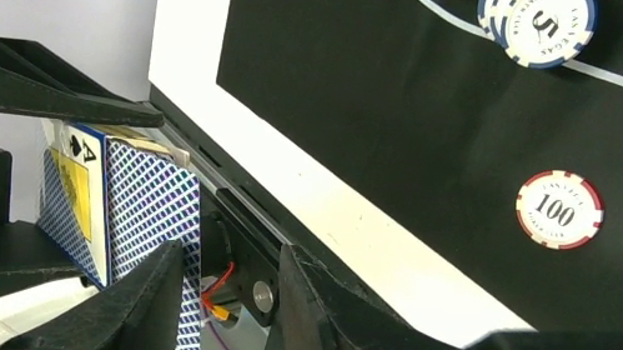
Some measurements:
[INFO] true width of the white chip at (558,205): 39mm
[INFO] sensor-to-white chip at (558,205) distance: 243mm
